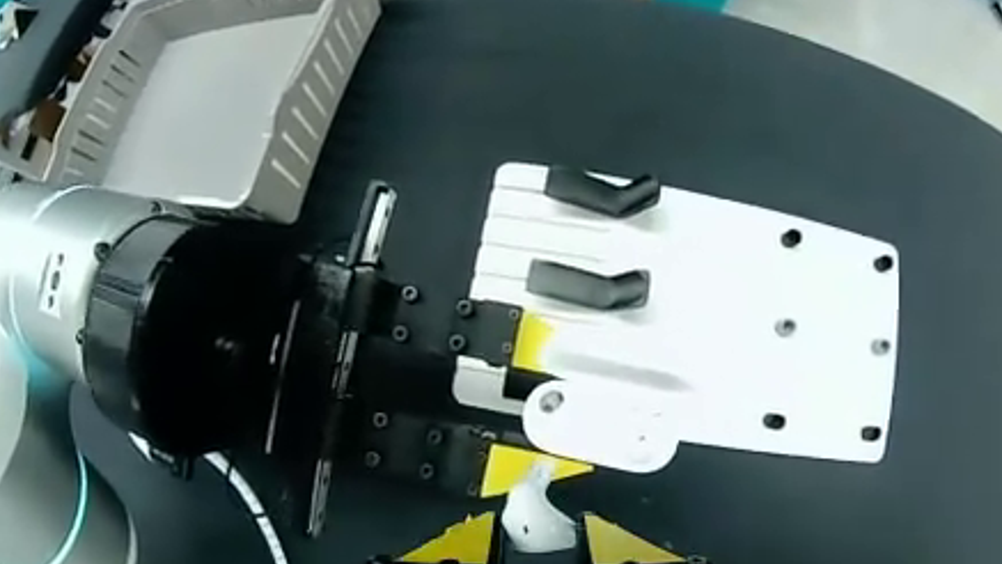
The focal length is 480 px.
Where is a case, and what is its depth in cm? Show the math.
Location: (601, 427)
Edges: (526, 407), (677, 445)
Size in pixels = √((677 - 526)² + (445 - 407)²) = 156 px
Real size ≈ 5.0 cm
Depth = focal length · real size / size in pixels = 480 · 5.0 / 156 = 15.4 cm
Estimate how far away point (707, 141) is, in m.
0.31
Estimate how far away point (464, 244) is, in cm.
31.3
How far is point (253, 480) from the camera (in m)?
0.30
